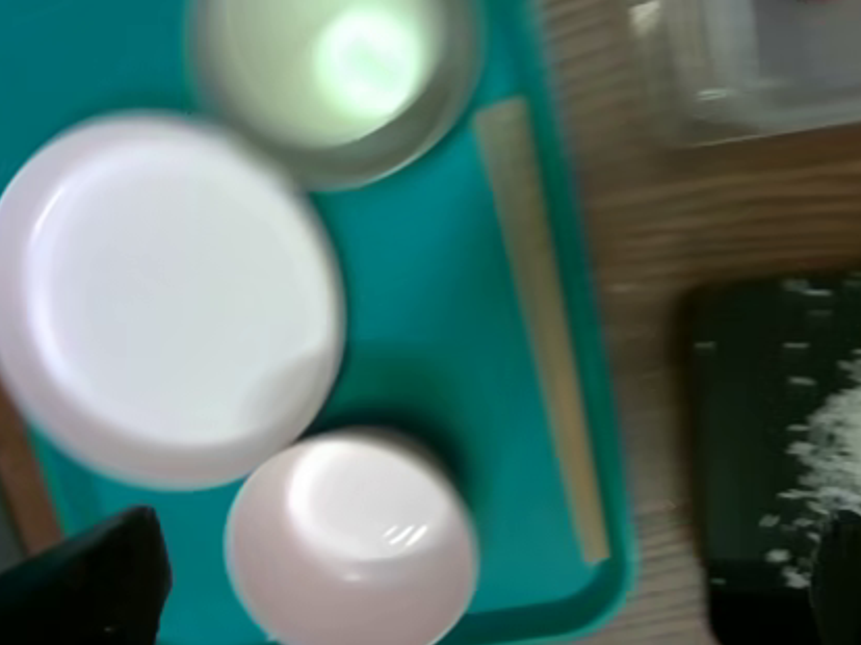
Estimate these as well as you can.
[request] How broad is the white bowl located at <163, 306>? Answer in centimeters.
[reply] Just about 18.3 cm.
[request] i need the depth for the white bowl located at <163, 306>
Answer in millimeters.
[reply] Around 342 mm.
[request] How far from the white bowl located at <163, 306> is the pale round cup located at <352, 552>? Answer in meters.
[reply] About 0.162 m apart.
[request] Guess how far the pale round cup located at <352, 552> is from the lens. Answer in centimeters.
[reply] That's 35.9 cm.
